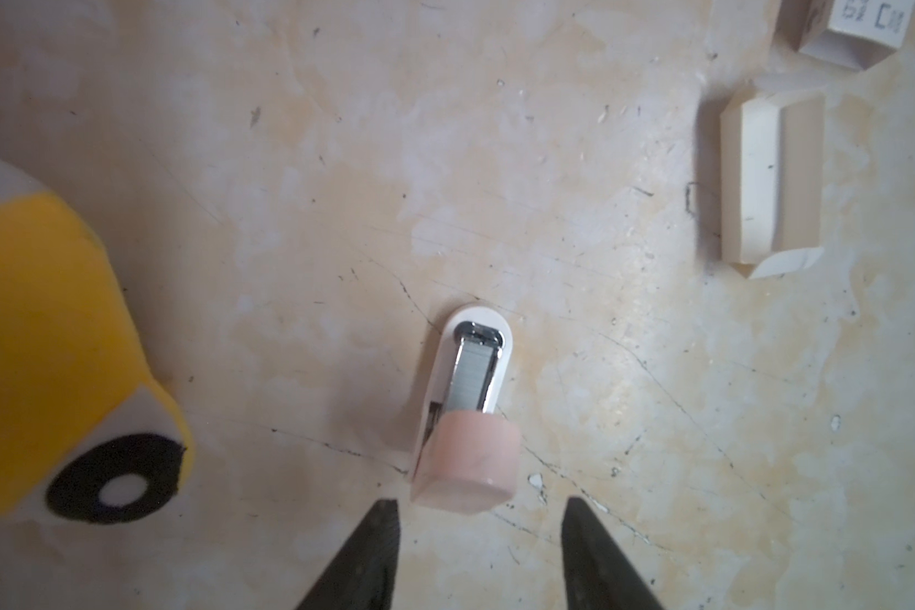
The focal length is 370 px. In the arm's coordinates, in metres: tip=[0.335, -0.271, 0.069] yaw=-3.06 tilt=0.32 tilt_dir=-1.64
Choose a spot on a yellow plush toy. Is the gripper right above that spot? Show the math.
Yellow plush toy: pixel (66, 433)
Where the gripper would land: (468, 417)
Gap right in the picture: about -0.105 m
Gap up in the picture: about 0.022 m (measured in the arm's xy plane; from this camera angle, the point appears below the landing spot)
Picture right, in the arm's axes = (cos(yaw), sin(yaw)) = (cos(-3.06), sin(-3.06)) = (-0.997, -0.082)
Picture up, in the arm's axes = (-sin(yaw), cos(yaw)) = (0.082, -0.997)
Move = gap right * picture right + gap up * picture up = -0.105 * (-0.997, -0.082) + 0.022 * (0.082, -0.997) = (0.106, -0.013) m
Target = tip + move = (0.335, -0.271) + (0.106, -0.013) = (0.441, -0.284) m
Length of the move = sqrt(0.106^2 + (-0.013)^2) = 0.107 m
Lined up (within 0.02 m)? 0.107 >= 0.02, so no
